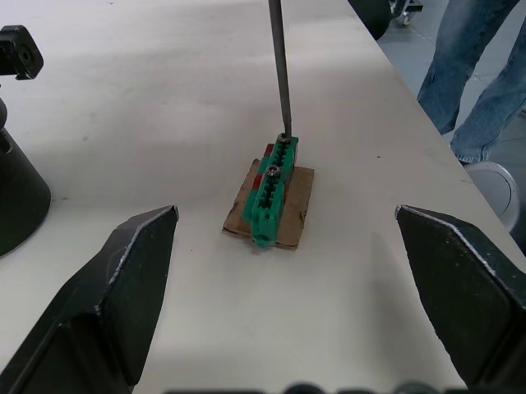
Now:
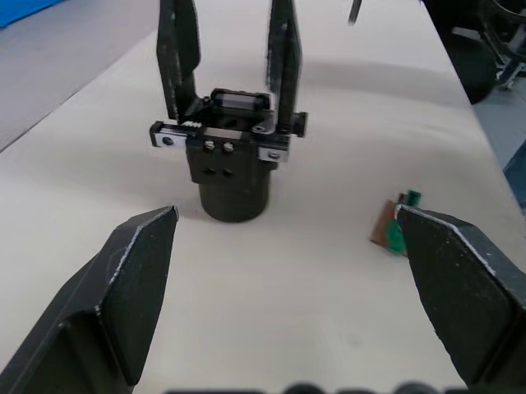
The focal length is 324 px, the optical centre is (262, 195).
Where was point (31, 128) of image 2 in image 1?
out of view
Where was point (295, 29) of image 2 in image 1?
out of view
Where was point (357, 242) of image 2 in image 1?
[203, 239]
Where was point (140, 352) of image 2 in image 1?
on the gripper
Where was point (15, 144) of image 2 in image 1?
out of view
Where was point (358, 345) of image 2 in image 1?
out of view
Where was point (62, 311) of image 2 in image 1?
on the gripper
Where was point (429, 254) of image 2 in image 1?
on the gripper
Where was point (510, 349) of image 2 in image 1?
on the gripper
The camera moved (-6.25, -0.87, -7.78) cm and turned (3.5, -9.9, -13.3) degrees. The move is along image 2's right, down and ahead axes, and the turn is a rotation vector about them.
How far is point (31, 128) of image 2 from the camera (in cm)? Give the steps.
Match in image 1: out of view, so can't triangulate
Depth by eye ≈ 27.8 cm
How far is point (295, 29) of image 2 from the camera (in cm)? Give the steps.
Match in image 1: out of view, so can't triangulate
Depth by eye ≈ 13.3 cm
